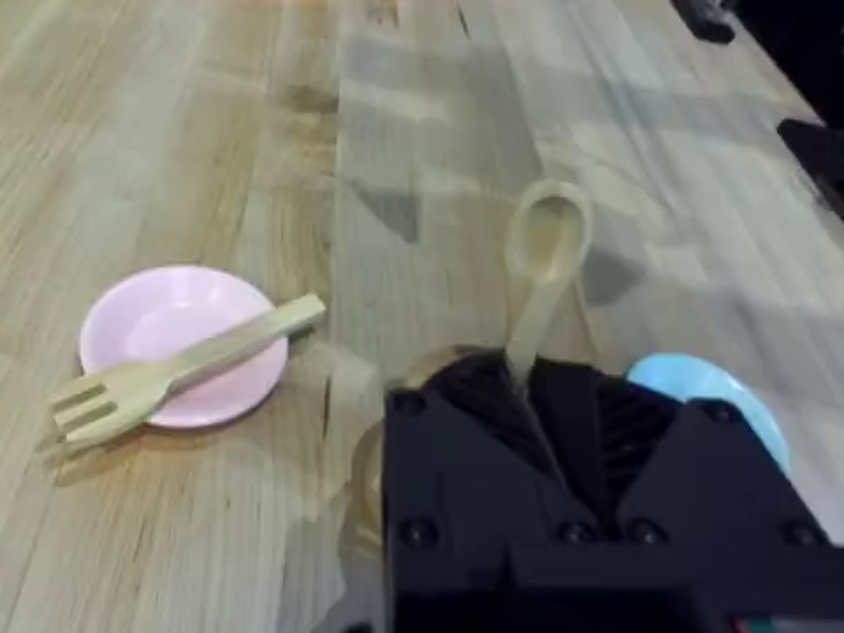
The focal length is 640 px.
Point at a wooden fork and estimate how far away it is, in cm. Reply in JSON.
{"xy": [104, 405], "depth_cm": 22.2}
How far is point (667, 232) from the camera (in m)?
0.406
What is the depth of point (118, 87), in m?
0.369
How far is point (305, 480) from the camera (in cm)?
24.1
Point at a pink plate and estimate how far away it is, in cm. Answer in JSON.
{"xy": [174, 305], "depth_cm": 27.1}
